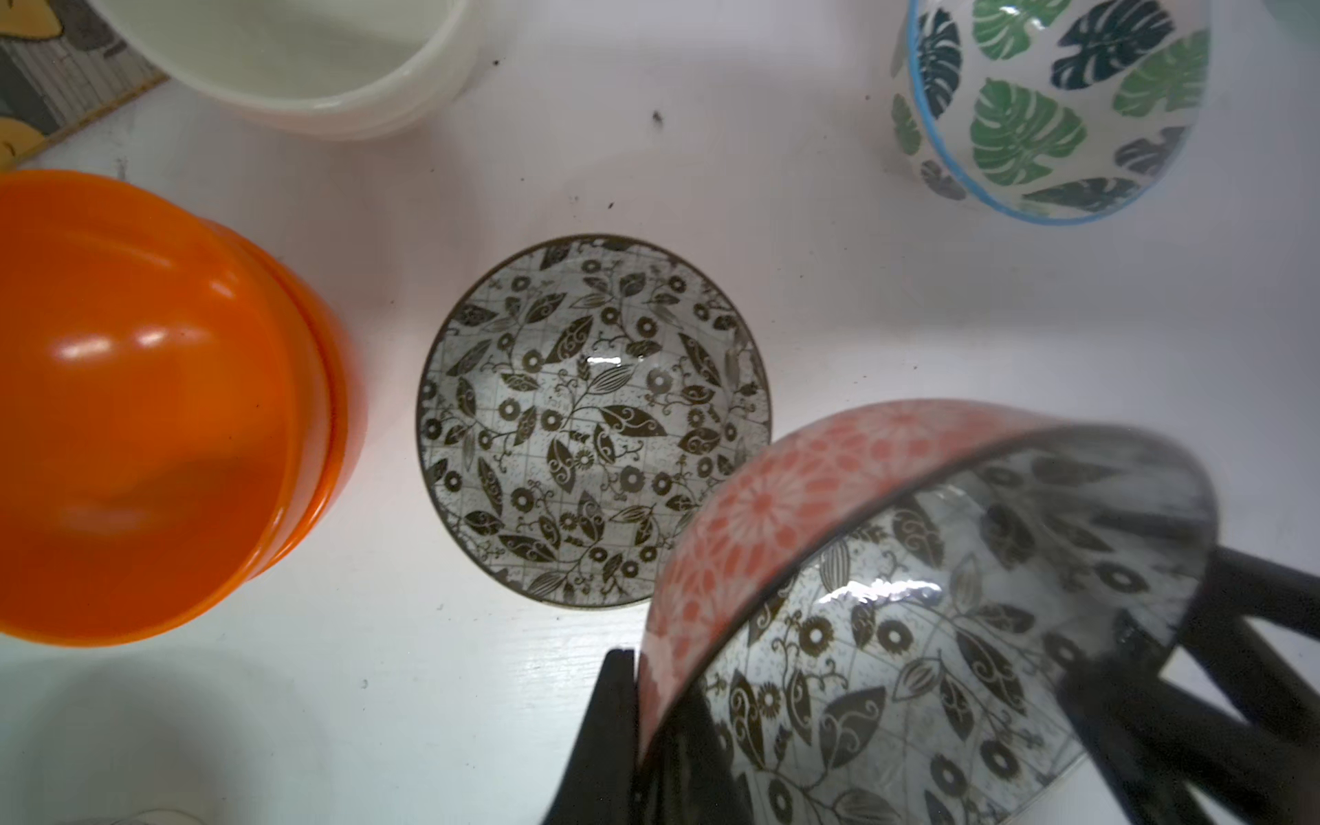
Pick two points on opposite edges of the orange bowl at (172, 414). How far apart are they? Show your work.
Real size: about 10.1 cm
Edges: (173, 206), (173, 626)
Size in pixels = 626 - 206 = 420 px
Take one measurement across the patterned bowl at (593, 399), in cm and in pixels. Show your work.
Real size: about 11.3 cm
Edges: (471, 556), (694, 269)
Size in pixels = sqrt((694 - 471)^2 + (556 - 269)^2) = 363 px
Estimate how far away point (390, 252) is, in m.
0.19
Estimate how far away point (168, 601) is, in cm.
12.8
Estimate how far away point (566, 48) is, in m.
0.20
